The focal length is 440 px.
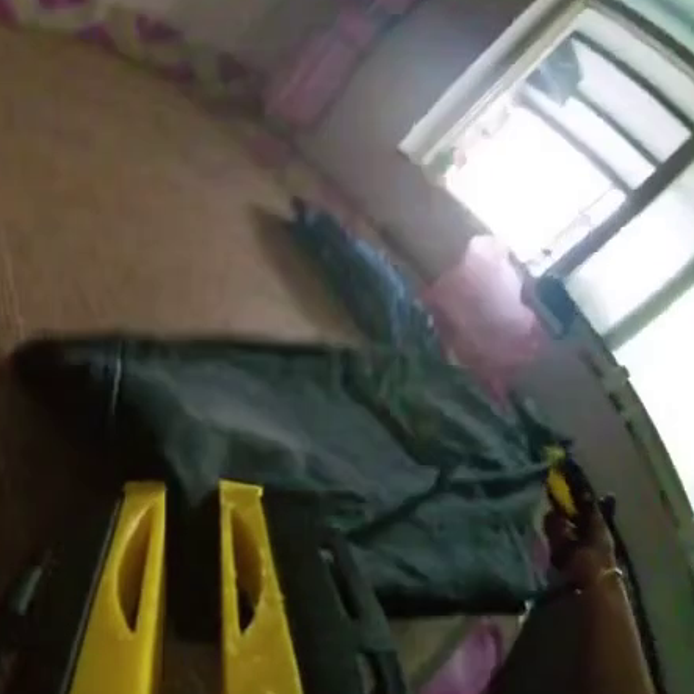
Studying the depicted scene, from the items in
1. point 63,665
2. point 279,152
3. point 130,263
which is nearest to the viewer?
point 63,665

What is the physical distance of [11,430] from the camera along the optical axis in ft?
0.730

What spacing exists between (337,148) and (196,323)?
6.175 ft

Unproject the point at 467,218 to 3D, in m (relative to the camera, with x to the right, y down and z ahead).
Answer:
(0.513, -0.540, 1.872)

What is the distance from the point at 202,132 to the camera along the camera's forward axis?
3.992 ft

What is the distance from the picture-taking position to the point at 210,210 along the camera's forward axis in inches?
29.30

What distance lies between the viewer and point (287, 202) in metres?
1.158

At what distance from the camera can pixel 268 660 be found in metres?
0.060

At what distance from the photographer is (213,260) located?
0.607 meters

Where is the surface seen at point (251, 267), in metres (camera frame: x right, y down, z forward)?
(-0.140, -0.125, 0.677)

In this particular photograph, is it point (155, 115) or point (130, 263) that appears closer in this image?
point (130, 263)

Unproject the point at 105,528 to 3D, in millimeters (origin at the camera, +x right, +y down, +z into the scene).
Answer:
(-53, 39, 81)

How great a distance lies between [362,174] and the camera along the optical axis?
204.7cm

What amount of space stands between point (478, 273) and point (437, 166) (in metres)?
0.866

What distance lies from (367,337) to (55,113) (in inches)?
27.74

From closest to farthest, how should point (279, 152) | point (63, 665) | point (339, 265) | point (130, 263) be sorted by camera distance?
point (63, 665)
point (130, 263)
point (339, 265)
point (279, 152)

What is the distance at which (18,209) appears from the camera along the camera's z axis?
0.387m

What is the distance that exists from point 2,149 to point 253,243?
0.424m

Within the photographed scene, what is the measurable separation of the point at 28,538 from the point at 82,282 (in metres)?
0.269

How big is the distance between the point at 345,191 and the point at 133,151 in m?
1.421

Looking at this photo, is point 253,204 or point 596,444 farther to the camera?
point 596,444

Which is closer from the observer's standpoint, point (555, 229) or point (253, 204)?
point (253, 204)

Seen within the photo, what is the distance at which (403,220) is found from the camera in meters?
1.960
